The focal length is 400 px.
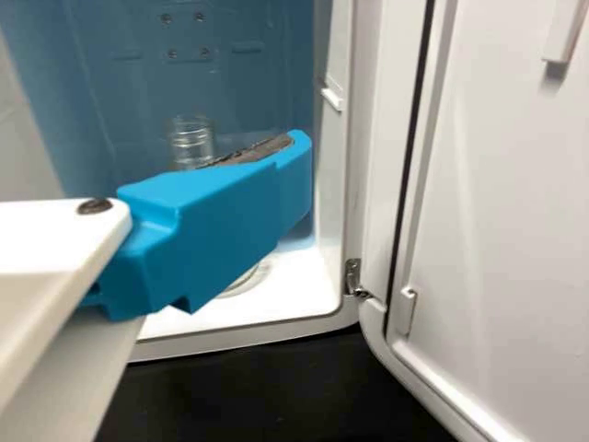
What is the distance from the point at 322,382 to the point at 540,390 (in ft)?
0.474

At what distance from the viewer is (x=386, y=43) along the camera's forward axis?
202 millimetres

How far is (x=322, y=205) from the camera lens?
1.080 feet

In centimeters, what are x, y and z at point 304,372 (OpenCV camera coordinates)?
(1.0, 11.2, 30.0)

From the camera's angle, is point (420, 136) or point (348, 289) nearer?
point (420, 136)

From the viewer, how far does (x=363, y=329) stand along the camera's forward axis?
0.294 meters

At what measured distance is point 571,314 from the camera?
6.52 inches

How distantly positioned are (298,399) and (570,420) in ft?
0.529

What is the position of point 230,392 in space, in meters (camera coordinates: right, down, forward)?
(-0.043, 0.122, 0.287)

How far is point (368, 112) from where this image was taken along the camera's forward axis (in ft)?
0.746

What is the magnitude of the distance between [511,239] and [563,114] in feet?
0.188

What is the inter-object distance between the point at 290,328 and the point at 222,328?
53mm

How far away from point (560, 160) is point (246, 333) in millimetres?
235

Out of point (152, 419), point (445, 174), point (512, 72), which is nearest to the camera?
point (512, 72)

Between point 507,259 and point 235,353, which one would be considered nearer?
point 507,259

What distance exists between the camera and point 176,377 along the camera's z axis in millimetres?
299

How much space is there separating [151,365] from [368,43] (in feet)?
0.878

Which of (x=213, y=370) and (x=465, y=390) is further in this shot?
(x=213, y=370)

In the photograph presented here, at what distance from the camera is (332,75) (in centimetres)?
25.3

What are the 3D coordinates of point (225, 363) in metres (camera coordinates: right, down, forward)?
(-0.049, 0.108, 0.307)

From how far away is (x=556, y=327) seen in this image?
0.567 ft

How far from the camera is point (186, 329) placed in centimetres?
29.9

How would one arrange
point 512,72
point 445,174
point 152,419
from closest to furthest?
point 512,72 < point 445,174 < point 152,419
